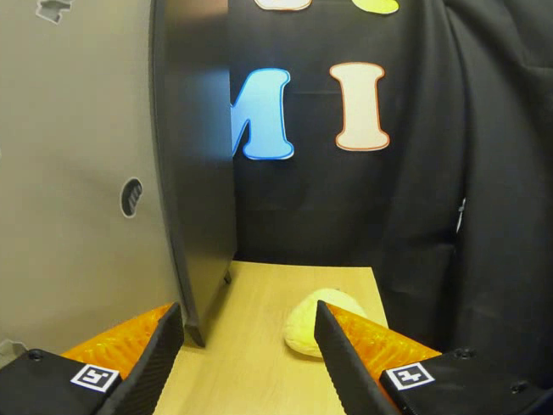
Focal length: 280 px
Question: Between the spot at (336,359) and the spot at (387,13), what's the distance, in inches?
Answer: Approximately 42.4 in.

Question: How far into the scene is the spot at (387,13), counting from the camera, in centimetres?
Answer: The spot at (387,13) sits about 65.8 cm away.

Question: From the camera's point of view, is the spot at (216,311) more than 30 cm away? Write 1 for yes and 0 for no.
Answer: 1

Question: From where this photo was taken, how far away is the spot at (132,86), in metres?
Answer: 0.240 m, roughly.

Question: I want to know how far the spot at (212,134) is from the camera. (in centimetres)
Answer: About 49.1 cm from the camera.

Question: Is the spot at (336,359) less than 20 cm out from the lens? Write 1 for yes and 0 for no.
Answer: 1

